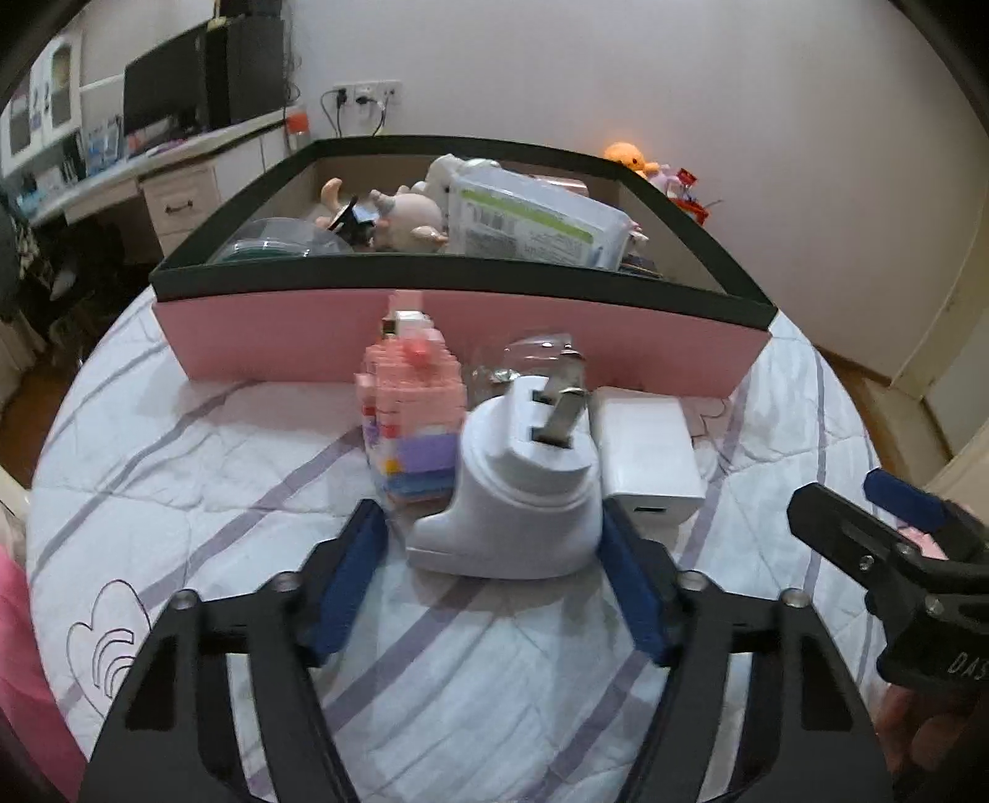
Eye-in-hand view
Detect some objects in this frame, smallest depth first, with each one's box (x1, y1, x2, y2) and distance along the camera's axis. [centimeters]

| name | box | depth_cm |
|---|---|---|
| white power adapter | [405, 376, 601, 579] | 8.7 |
| pink building block toy | [355, 290, 466, 503] | 9.2 |
| clear plastic packaging | [465, 332, 574, 409] | 12.3 |
| clear plastic packaging | [209, 217, 352, 263] | 12.6 |
| white power adapter | [592, 387, 705, 526] | 12.7 |
| pink and black box | [151, 136, 776, 398] | 13.9 |
| clear plastic packaging | [447, 167, 635, 271] | 16.7 |
| orange plush toy | [603, 142, 660, 179] | 92.4 |

